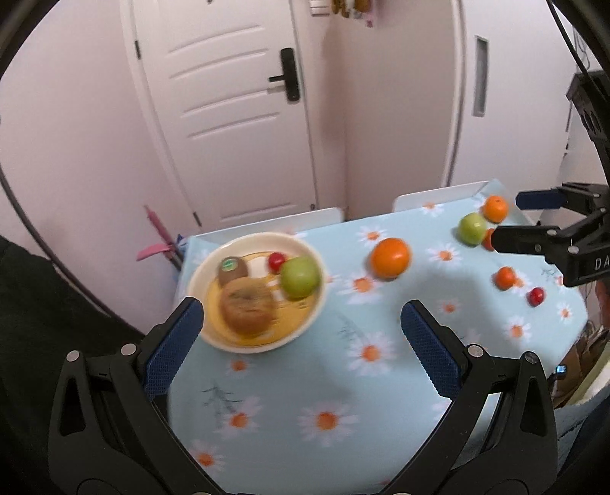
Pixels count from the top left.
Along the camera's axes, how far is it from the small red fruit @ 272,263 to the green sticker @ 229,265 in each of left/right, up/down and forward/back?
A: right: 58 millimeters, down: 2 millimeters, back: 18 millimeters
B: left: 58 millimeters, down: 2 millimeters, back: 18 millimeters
B
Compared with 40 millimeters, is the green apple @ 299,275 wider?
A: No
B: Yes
B
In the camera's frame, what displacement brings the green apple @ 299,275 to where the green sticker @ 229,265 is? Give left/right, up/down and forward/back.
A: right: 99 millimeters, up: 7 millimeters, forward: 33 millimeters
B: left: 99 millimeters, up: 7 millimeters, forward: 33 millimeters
B
